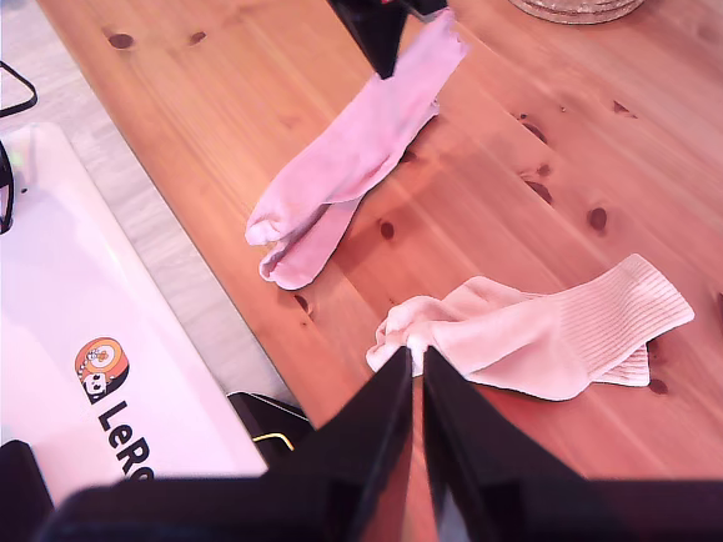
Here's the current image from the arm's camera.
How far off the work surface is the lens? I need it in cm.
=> ~41.7 cm
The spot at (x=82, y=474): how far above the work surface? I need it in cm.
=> ~2.2 cm
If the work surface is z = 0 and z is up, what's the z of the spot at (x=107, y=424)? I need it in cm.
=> ~2.1 cm
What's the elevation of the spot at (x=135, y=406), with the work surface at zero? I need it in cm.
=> ~2.0 cm
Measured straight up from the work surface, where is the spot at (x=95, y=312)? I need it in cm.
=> ~1.6 cm
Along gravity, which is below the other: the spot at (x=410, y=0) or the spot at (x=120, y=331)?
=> the spot at (x=120, y=331)
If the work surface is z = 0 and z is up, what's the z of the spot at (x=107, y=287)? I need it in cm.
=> ~1.5 cm
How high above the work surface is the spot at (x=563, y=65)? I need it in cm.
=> ~0.0 cm
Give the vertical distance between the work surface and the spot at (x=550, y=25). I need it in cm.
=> ~0.0 cm
